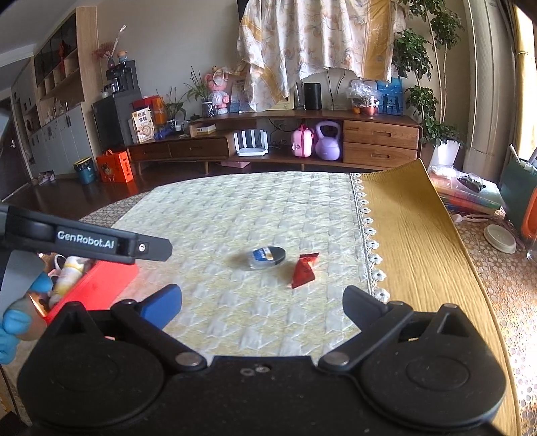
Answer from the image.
Q: Is the white router's width under 11 centimeters? Write 1 for yes and 0 for no.
A: 0
Q: Need to know the nearer one: the red box at pixel (97, 289) or the white router. Use a full sentence.
A: Measured from the camera, the closer of the red box at pixel (97, 289) and the white router is the red box.
